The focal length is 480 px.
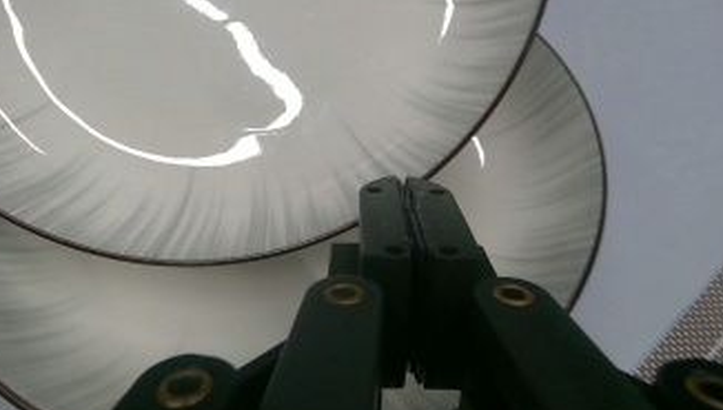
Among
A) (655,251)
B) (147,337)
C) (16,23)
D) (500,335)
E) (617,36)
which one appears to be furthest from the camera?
(617,36)

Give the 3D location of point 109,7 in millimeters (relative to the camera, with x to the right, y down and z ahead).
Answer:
(-80, -63, 153)

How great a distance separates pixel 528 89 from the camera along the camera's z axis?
0.518 feet

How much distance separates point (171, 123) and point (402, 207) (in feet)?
0.31

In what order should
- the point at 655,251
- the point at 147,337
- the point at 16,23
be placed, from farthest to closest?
the point at 655,251, the point at 16,23, the point at 147,337

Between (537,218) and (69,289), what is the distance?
0.411ft

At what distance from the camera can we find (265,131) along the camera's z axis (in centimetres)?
15.8

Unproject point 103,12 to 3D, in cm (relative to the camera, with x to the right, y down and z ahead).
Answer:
(-8.2, -6.1, 15.2)

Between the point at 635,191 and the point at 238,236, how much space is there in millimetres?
143

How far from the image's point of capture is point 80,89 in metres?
0.15

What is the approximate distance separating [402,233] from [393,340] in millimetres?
18

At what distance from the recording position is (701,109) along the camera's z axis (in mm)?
205

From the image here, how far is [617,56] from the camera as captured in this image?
0.22 m

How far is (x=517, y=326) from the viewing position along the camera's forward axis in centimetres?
6.3

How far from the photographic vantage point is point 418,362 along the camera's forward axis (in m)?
0.08

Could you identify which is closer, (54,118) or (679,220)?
(54,118)

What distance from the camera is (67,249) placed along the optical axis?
0.12m

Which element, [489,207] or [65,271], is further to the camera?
[489,207]

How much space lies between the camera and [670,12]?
0.25 meters

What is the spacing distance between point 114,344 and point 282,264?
4.6 centimetres

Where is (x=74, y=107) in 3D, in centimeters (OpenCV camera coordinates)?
(-8.7, -3.0, 14.6)

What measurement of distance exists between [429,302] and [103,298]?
0.09m

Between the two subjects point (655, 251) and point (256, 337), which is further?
point (655, 251)
